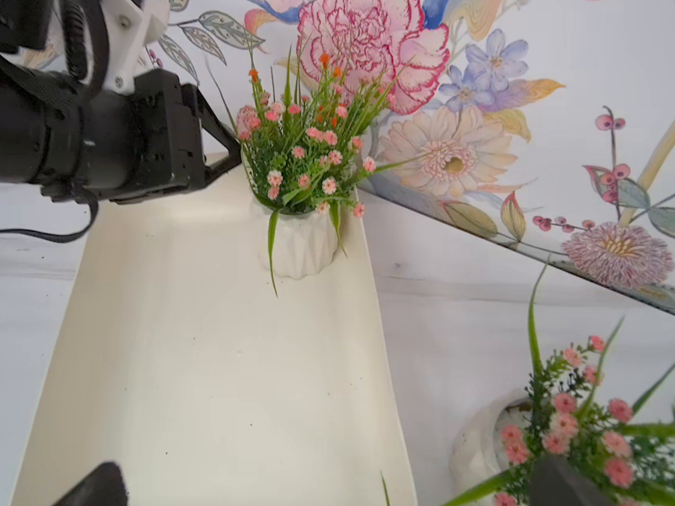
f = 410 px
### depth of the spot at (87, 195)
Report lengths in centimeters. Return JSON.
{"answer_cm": 22.7}

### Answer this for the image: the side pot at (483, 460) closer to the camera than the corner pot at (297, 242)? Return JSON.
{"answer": true}

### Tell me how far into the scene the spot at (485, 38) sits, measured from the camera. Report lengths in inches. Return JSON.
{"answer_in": 13.0}

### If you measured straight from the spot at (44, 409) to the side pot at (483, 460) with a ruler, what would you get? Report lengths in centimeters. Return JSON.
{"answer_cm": 31.1}

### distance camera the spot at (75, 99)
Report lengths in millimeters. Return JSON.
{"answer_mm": 195}

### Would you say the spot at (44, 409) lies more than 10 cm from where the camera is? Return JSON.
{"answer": true}

